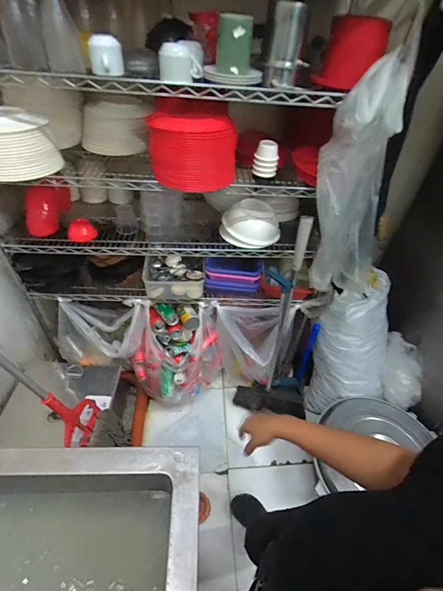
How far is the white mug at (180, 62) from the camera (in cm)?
77.8
